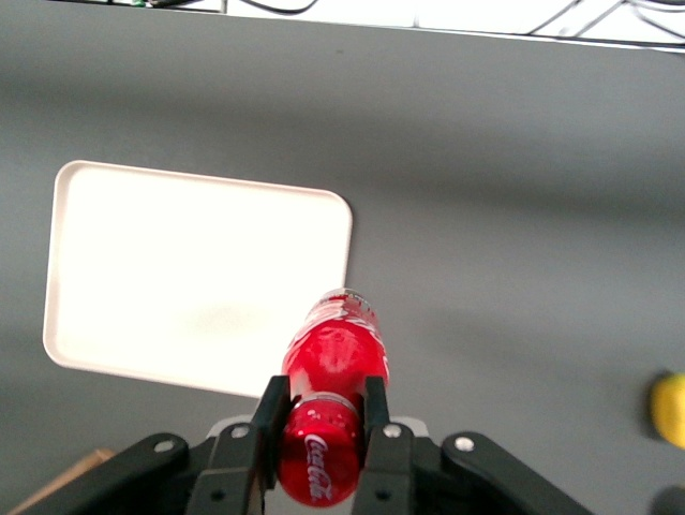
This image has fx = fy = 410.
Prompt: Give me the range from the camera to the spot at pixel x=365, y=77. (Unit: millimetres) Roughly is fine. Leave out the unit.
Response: 504

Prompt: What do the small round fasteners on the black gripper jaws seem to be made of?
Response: Metal

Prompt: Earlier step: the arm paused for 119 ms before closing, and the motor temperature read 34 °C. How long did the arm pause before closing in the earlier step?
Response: 119 ms

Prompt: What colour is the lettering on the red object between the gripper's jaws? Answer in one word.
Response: White

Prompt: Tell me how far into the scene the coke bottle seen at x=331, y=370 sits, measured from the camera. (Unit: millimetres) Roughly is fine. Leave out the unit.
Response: 150

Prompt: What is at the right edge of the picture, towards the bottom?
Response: A rounded yellow object

